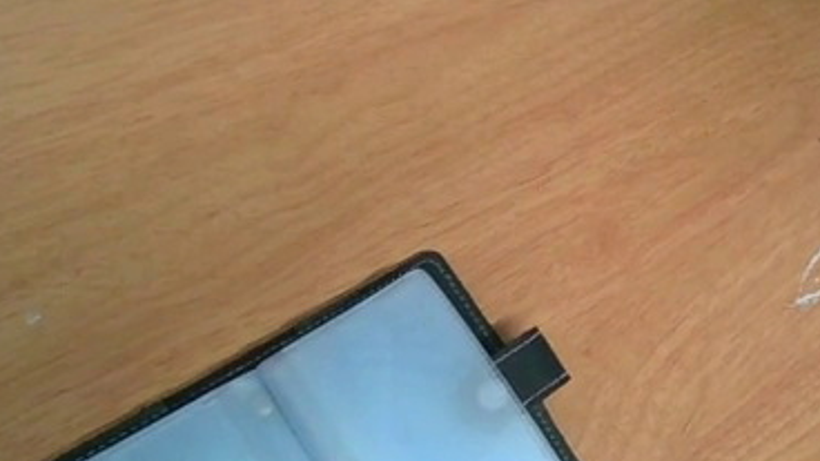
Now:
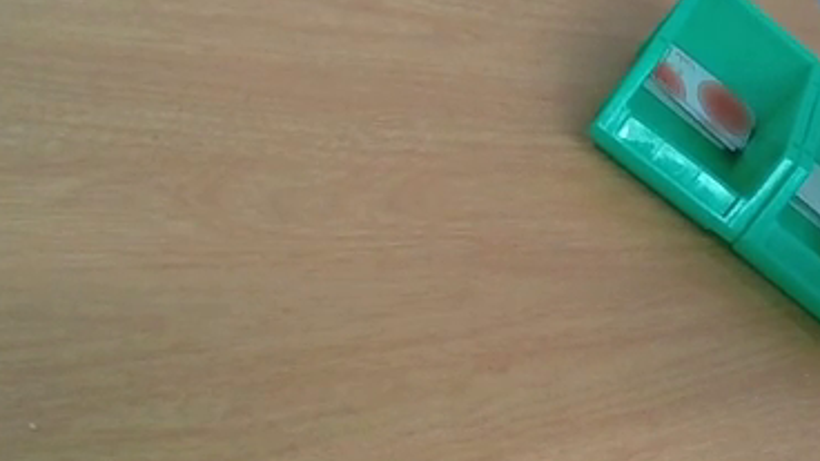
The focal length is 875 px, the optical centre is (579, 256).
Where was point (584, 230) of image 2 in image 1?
out of view
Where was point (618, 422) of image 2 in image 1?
[521, 125]
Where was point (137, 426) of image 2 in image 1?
out of view
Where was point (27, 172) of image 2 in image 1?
out of view
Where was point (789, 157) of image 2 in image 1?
out of view
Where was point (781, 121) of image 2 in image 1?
out of view
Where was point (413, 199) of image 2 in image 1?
out of view
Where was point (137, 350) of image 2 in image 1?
out of view
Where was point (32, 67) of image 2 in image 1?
out of view
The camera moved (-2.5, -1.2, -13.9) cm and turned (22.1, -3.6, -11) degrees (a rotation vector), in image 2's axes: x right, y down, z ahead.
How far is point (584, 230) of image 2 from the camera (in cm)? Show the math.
In image 1: out of view, so can't triangulate
Estimated depth: about 54.1 cm
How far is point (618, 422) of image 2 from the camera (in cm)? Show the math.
In image 1: (521, 125)
Lens distortion: small
Without the rotation = (521, 125) rotated by (-22.1, 3.6, 11) degrees = (569, 462)
Disparity in x = 569 - 618 = -49 px
Pixels from centre = 569 - 579 = -10 px
Depth = (focal length * move right - pixels from centre * move ahead) / disparity = (875 * (-2.5) - (-10) * (-13.9)) / (-49) = (-2187.5 - 139) / (-49) = -2326.5 / (-49) = 47.5 cm
